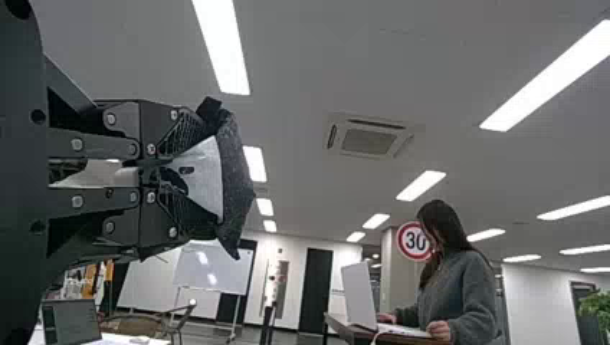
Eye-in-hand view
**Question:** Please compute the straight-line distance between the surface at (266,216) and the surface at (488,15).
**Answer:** Around 18.6 ft.

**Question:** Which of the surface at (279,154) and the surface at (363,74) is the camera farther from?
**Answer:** That would be the surface at (279,154).

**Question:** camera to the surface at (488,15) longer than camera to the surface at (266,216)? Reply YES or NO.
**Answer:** NO

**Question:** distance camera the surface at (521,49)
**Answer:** I'd estimate 7.1 ft.

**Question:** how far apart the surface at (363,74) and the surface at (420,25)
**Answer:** That's roughly 2.0 ft.

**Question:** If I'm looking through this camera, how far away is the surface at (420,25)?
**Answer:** I'd say 6.9 ft.

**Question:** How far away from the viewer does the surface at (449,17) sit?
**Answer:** It's roughly 6.6 ft from the lens.

